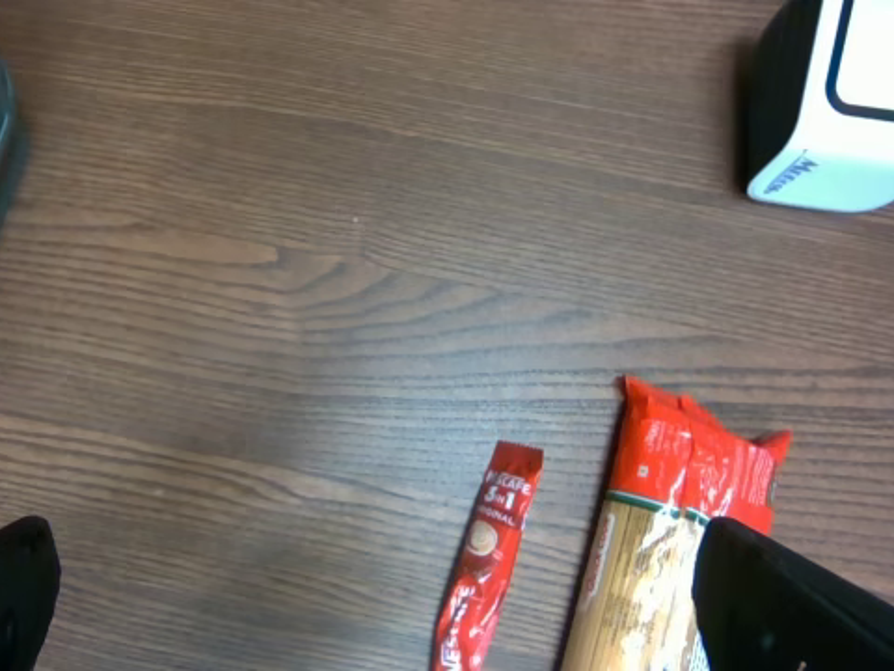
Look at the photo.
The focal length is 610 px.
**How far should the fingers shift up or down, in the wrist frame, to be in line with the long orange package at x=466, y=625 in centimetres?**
down: 19.3 cm

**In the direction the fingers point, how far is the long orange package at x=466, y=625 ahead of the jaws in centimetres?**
about 13.9 cm

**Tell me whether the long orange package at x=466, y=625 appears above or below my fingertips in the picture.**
below

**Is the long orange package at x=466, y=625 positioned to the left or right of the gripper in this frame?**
right

